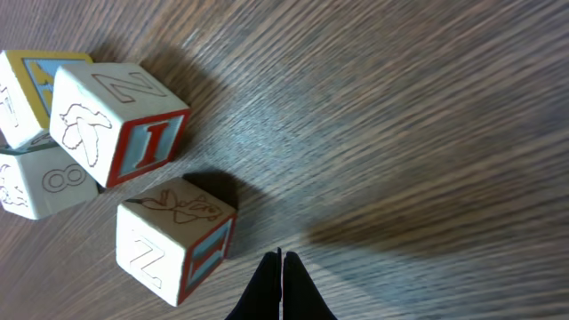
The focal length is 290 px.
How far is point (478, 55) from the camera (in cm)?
6.7
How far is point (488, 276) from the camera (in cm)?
8.1
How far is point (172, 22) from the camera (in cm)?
10.1
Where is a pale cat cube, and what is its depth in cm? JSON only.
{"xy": [174, 221], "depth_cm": 9.7}
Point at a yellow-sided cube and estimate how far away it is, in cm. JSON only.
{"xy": [28, 66], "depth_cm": 10.3}
